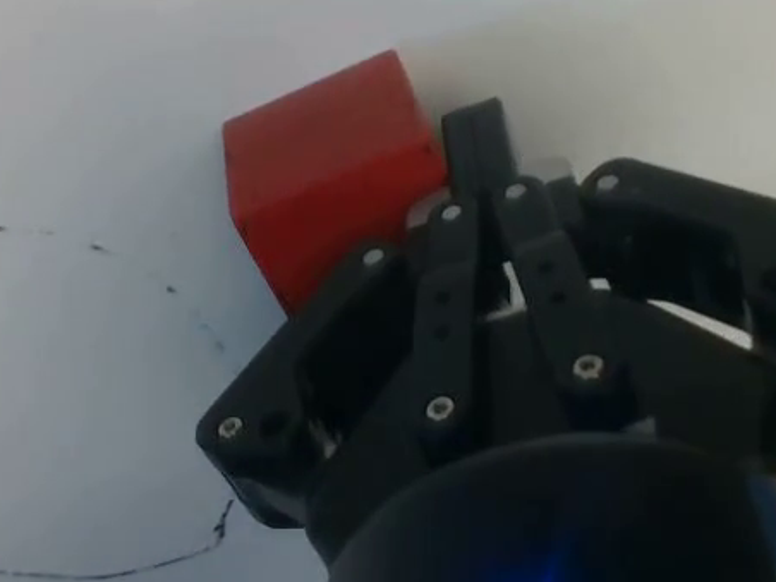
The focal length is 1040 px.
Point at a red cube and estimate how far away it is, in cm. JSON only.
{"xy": [330, 163], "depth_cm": 22.9}
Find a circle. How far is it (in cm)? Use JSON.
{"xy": [12, 383], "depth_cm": 31.1}
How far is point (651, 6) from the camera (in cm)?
26.6
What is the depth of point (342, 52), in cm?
26.1
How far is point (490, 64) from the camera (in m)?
0.269
